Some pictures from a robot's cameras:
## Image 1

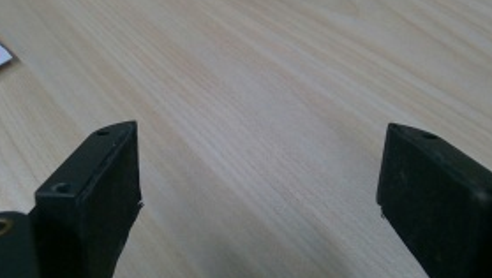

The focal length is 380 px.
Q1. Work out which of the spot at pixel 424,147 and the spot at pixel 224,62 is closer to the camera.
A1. spot at pixel 424,147

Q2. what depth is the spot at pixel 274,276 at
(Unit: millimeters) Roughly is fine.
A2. 125

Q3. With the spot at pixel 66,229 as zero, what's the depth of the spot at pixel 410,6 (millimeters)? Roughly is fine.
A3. 119

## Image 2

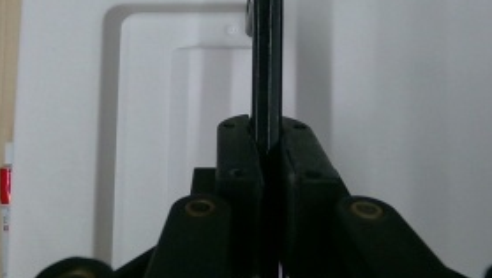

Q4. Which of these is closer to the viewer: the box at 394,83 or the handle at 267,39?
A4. handle

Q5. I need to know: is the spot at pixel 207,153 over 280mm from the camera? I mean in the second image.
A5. Nope.

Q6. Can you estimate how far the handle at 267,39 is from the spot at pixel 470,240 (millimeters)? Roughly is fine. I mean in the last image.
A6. 83

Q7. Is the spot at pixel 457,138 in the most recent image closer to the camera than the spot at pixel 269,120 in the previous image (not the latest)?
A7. Yep.

